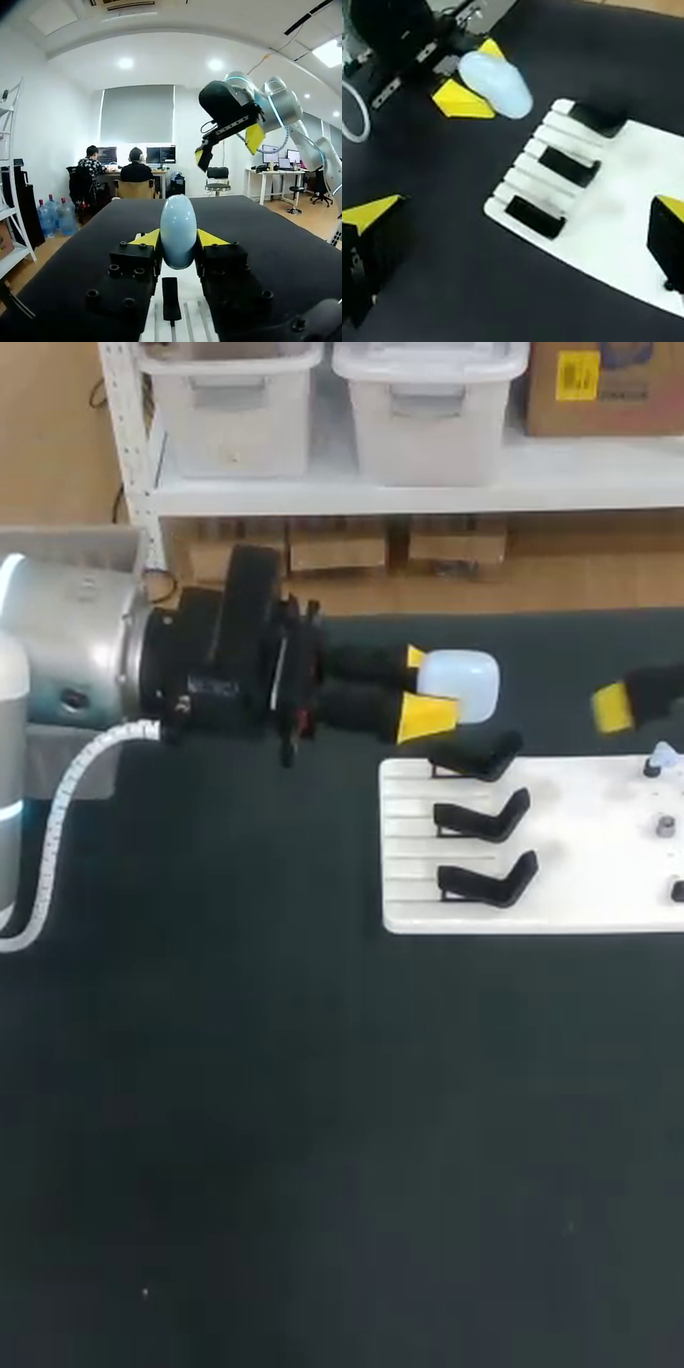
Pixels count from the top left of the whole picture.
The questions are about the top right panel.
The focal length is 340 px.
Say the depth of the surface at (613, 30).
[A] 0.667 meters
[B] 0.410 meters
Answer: B
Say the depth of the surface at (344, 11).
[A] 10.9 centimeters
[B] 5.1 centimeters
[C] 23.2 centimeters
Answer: C
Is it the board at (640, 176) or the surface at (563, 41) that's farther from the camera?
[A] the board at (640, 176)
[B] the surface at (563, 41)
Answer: B
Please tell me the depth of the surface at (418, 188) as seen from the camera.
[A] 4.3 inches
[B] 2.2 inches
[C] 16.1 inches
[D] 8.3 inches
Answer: C
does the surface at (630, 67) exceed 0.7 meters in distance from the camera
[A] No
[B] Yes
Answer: A
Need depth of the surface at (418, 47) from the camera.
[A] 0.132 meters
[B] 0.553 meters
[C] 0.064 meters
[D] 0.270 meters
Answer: D
